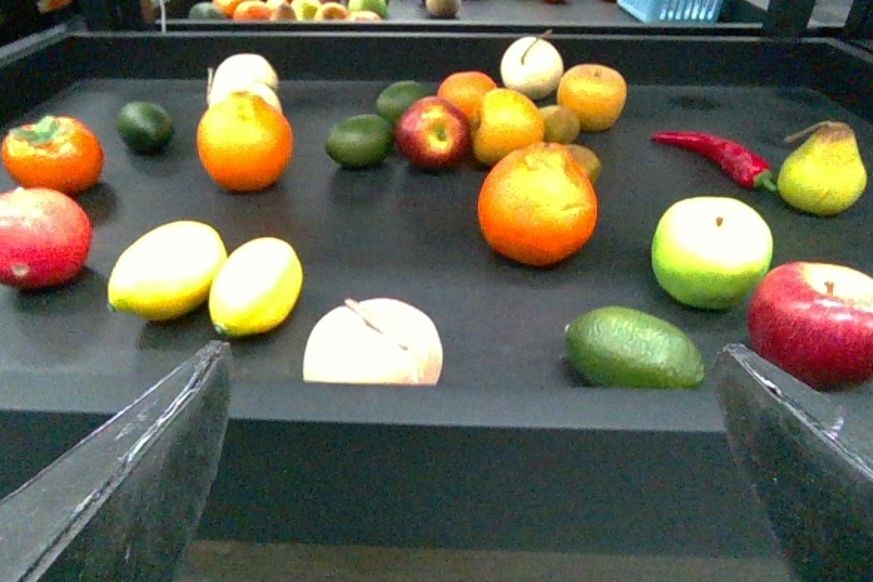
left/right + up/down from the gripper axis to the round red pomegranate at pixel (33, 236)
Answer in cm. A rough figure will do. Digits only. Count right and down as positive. -29, 15
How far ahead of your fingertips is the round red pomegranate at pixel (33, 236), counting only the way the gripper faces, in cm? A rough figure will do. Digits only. 30
